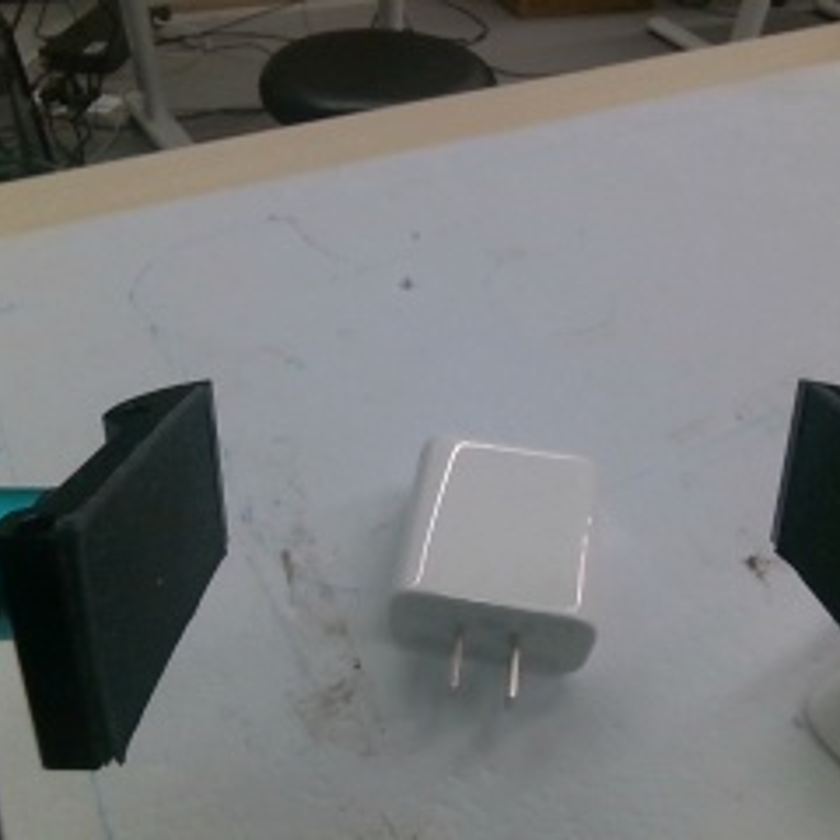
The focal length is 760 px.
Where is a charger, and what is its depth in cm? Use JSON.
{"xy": [488, 600], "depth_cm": 16.6}
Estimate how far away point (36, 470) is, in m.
0.215
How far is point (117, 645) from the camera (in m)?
0.074
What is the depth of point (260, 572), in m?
0.198
